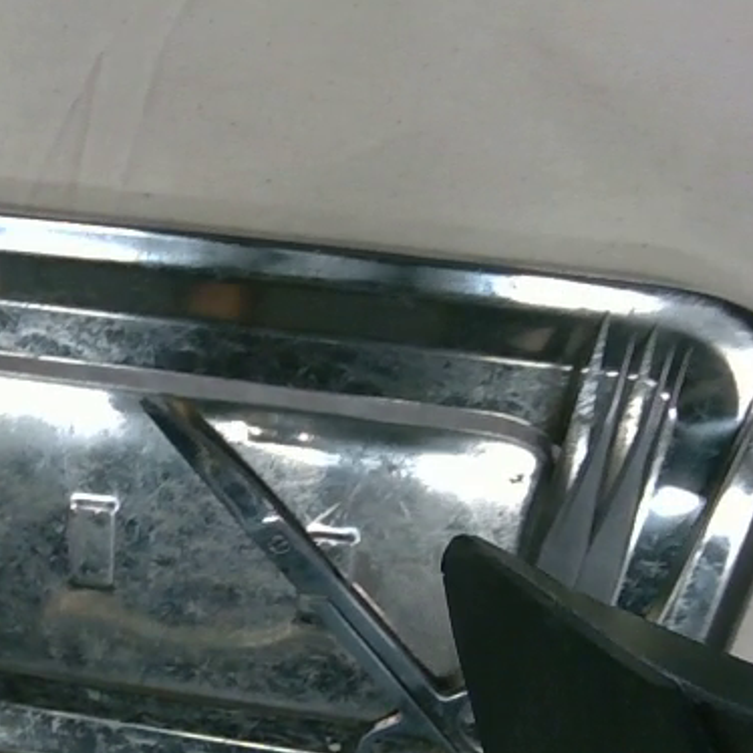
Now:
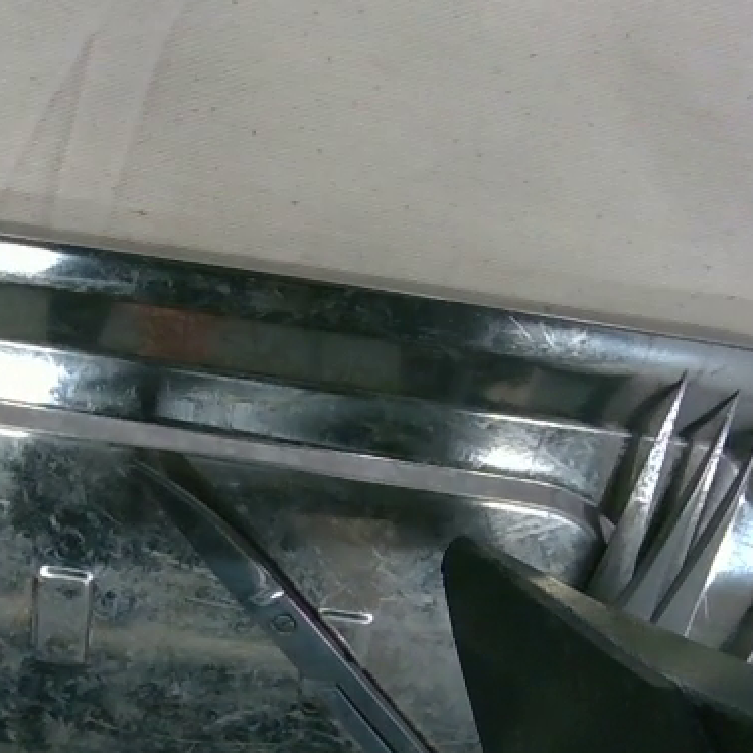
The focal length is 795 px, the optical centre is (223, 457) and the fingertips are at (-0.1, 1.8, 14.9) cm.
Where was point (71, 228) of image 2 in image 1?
[90, 210]
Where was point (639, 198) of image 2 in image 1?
[556, 163]
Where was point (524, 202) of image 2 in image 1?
[460, 171]
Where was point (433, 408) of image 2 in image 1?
[397, 350]
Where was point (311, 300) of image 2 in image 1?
[289, 261]
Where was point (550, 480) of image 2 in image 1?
[502, 410]
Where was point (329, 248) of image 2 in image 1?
[300, 216]
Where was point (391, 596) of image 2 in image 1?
[372, 518]
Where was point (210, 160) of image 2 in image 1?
[199, 149]
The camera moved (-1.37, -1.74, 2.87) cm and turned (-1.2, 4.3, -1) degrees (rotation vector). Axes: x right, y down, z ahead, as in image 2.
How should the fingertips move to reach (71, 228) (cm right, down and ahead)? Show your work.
In image 1: (90, 210)
Lens distortion: small
Without the rotation = (90, 210) rotated by (1.2, -4.3, 1) degrees = (31, 185)
Shift in y = 185 - 228 = -43 px
Pixels from centre = 185 - 457 = -272 px
Depth = (focal length × move down - pixels from centre × move ahead) / shift = (795 × (-1.74) - (-272) × 2.87) / (-43) = (-1383.3 - (-780.64)) / (-43) = -602.66 / (-43) = 14.0 cm
Right of the camera = (x - centre x) × depth / focal length = (71 - 223) × 14.0 / 795 = -2.7 cm
Down from the camera = (y - centre y) × depth / focal length = (228 - 457) × 14.0 / 795 = -4.0 cm
Offset = (right, down, depth) - fingertips = (-2.7, -4.0, 14.0) - (-0.1, 1.8, 14.9) = (-2.6, -5.8, -0.9) cm
Would closing now pinch that exact spot? no
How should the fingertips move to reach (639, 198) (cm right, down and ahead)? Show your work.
In image 1: (556, 163)
Lens distortion: small
Without the rotation = (556, 163) rotated by (1.2, -4.3, 1) degrees = (495, 158)
Shift in x = 495 - 639 = -144 px
Pixels from centre = 495 - 223 = 272 px
Depth = (focal length × move right - pixels from centre × move ahead) / shift = (795 × (-1.37) - 272 × 2.87) / (-144) = (-1089.15 - 780.64) / (-144) = -1869.79 / (-144) = 13.0 cm
Right of the camera = (x - centre x) × depth / focal length = (639 - 223) × 13.0 / 795 = 6.8 cm
Down from the camera = (y - centre y) × depth / focal length = (198 - 457) × 13.0 / 795 = -4.2 cm
Offset = (right, down, depth) - fingertips = (6.8, -4.2, 13.0) - (-0.1, 1.8, 14.9) = (6.9, -6.0, -1.9) cm
Would closing now pinch that exact spot? no
